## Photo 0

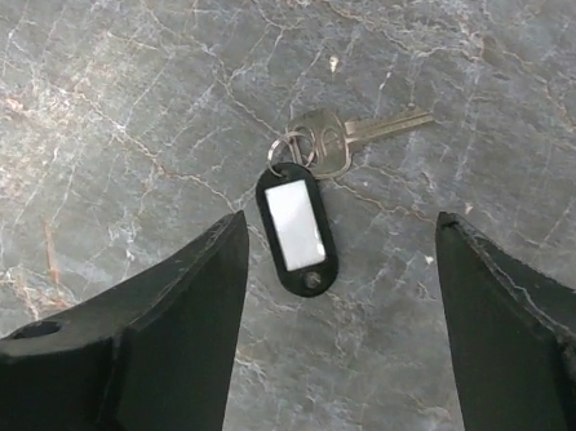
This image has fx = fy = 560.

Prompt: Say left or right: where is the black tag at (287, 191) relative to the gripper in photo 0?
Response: left

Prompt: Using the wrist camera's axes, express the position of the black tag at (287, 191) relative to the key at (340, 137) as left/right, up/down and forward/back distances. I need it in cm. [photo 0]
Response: 1.8 left; 1.9 down; 0.6 back

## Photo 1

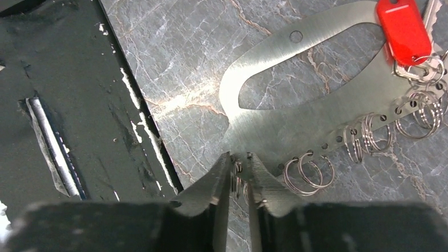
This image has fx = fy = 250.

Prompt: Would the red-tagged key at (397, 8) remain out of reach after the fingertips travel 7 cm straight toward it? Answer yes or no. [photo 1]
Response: yes

